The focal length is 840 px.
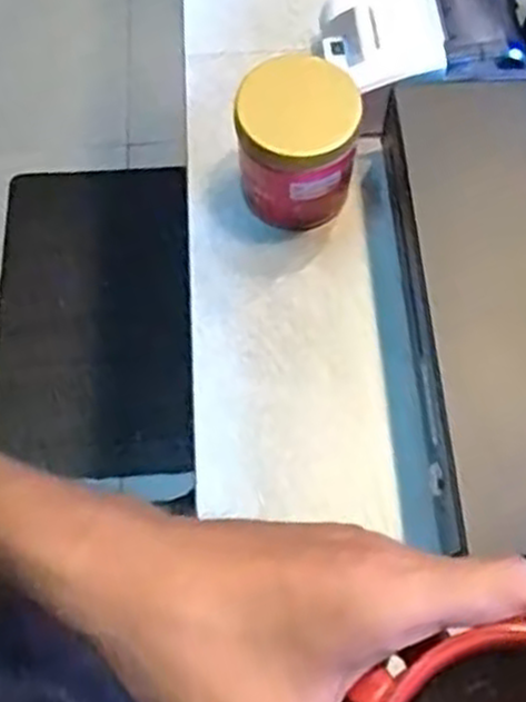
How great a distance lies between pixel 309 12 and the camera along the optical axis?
0.715 metres

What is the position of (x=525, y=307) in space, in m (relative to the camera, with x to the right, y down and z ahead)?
(0.175, -0.030, 0.556)

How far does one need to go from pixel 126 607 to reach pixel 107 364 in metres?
1.470

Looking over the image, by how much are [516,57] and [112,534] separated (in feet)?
1.654

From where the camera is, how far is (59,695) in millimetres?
364

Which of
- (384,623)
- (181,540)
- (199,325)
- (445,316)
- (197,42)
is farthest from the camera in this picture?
(197,42)

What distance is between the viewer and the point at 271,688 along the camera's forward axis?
0.805 feet

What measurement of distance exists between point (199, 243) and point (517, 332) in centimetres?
25.2

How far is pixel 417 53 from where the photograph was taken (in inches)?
24.35

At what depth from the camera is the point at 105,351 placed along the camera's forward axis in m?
1.698

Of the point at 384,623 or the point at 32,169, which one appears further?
the point at 32,169

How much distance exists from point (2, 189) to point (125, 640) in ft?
5.232

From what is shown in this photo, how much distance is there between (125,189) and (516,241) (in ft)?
4.050

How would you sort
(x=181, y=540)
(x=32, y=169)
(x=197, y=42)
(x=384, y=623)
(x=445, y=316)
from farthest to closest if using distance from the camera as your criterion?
(x=32, y=169) > (x=197, y=42) > (x=445, y=316) > (x=181, y=540) > (x=384, y=623)

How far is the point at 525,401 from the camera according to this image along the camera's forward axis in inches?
21.56

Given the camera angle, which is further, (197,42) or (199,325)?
(197,42)

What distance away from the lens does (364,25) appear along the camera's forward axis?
66.0 cm

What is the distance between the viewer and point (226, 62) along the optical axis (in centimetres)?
71.5

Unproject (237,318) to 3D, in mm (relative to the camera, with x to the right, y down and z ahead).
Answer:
(-18, -26, 631)

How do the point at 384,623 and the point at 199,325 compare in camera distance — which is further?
the point at 199,325

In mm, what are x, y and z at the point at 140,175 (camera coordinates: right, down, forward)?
(-250, -364, 1705)

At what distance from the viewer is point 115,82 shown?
6.060 ft

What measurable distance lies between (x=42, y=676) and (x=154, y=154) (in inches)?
58.23
